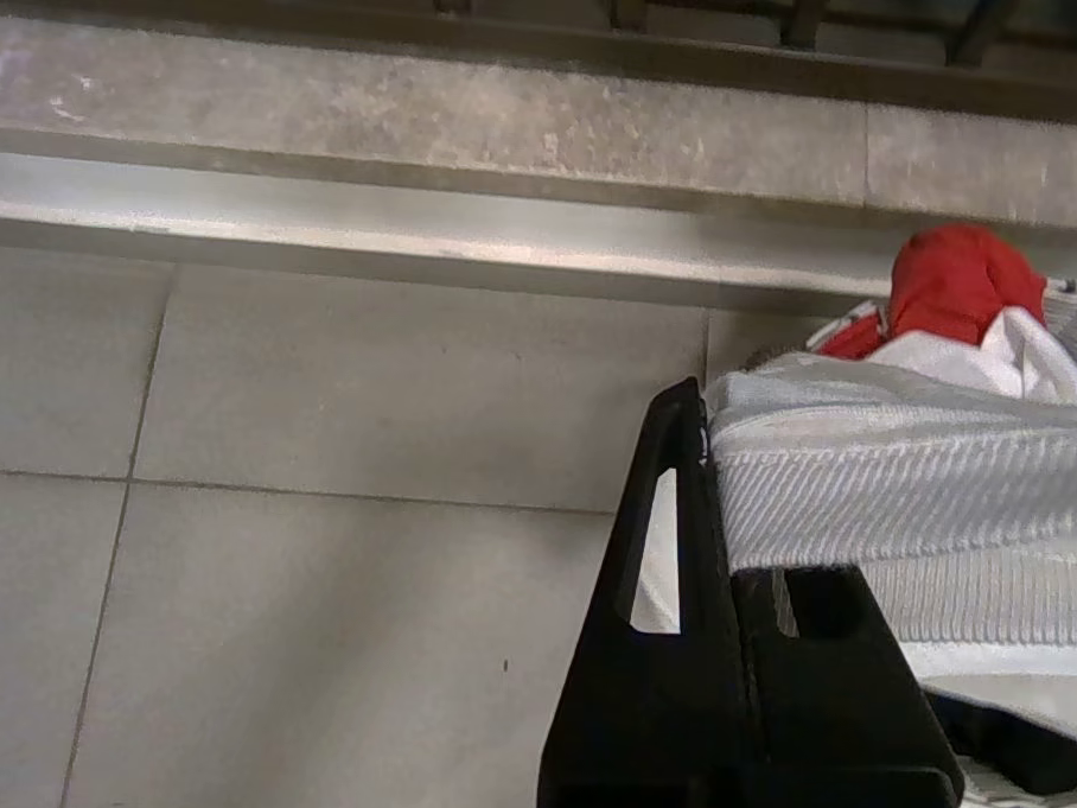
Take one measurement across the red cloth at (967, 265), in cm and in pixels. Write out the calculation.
Physical size ≈ 8.1 cm
Edges: (967, 224), (967, 342)
Size in the image = 342 − 224 = 118 px
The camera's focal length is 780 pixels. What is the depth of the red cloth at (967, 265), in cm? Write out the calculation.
Depth = focal length × physical size ÷ size in the image = 780 × 8.1 ÷ 118 = 53.5 cm
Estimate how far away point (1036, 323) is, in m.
0.500
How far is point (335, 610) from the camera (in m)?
0.756
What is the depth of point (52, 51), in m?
0.591
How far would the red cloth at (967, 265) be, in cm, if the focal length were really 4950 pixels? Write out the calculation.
Depth = focal length × physical size ÷ size in the image = 4950 × 8.1 ÷ 118 = 339.8 cm
